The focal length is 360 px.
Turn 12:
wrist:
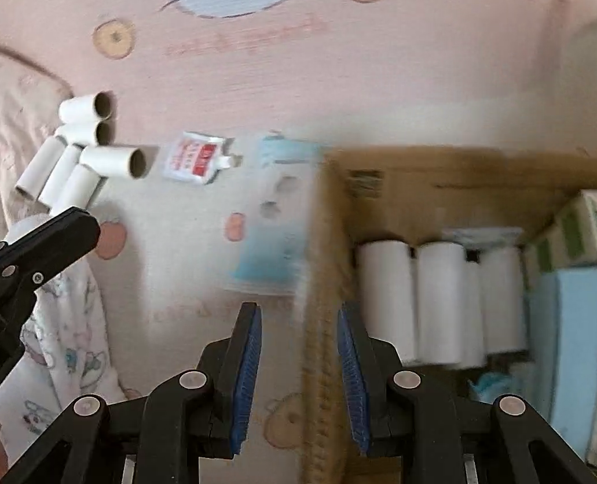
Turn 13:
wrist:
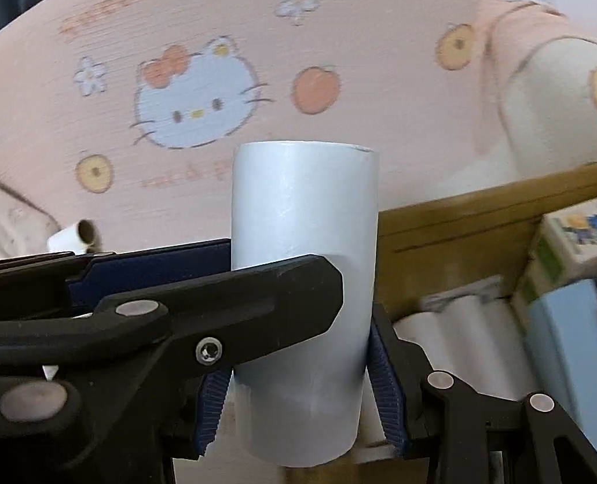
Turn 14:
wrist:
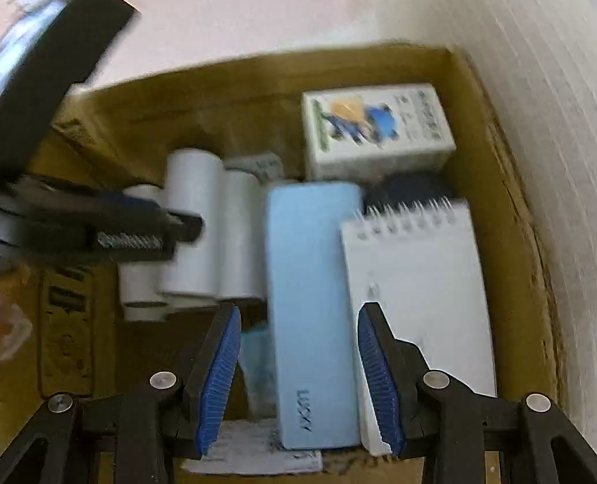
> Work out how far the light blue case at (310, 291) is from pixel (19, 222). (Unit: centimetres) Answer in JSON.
{"result_cm": 14.6}
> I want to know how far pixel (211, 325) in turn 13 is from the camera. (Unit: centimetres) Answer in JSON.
{"result_cm": 6.8}
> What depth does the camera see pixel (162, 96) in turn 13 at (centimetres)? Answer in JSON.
{"result_cm": 45.3}
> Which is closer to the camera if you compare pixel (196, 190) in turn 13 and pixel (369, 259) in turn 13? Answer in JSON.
{"result": "pixel (369, 259) in turn 13"}
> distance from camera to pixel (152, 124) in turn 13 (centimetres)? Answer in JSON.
{"result_cm": 46.5}
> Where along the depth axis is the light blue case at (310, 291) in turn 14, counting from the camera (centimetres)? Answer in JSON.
{"result_cm": 19.4}
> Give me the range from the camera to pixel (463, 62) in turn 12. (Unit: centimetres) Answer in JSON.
{"result_cm": 37.9}
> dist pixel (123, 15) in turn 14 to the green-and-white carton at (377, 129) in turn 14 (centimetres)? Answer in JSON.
{"result_cm": 14.7}
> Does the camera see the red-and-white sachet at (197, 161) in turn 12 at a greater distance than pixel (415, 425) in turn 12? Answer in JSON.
{"result": true}
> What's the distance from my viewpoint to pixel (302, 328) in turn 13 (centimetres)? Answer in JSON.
{"result_cm": 8.5}
